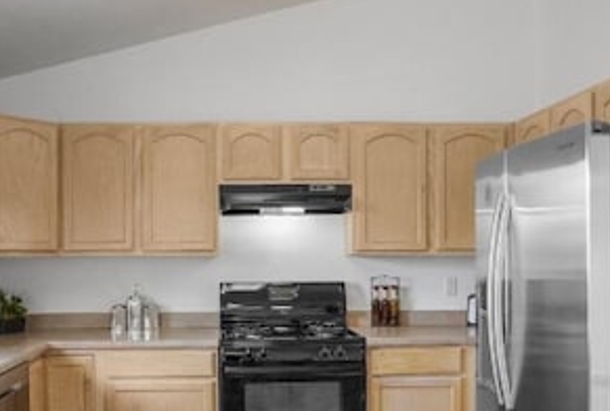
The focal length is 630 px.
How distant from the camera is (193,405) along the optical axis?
10.3 ft

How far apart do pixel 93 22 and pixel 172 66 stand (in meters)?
0.65

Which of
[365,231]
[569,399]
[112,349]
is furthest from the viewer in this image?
[365,231]

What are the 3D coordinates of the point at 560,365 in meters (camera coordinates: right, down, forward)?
(0.78, 0.50, 2.03)

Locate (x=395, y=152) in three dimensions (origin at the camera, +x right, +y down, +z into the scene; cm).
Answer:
(50, -29, 374)

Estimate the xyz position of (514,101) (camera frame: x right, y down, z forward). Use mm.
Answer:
(1280, -629, 4198)

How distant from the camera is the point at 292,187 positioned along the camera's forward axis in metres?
3.57

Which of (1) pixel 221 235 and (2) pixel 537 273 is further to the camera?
(1) pixel 221 235

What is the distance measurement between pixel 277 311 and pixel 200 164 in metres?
0.98

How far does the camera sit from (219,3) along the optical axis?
3.59 metres

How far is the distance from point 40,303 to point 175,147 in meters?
1.27

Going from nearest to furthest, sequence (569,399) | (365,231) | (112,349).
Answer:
(569,399) → (112,349) → (365,231)

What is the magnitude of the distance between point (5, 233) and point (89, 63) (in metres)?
1.21

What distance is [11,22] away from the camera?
305 cm

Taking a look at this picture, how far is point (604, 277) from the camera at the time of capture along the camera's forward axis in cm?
191

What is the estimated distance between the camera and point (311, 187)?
358cm

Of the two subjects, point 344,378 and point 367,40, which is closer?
point 344,378

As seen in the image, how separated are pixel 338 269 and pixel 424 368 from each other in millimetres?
847

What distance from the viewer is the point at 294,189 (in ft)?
11.7

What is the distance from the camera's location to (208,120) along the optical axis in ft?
12.5

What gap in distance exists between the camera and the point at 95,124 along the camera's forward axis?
11.5ft

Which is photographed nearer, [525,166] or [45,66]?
[525,166]

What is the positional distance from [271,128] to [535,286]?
1.91 meters
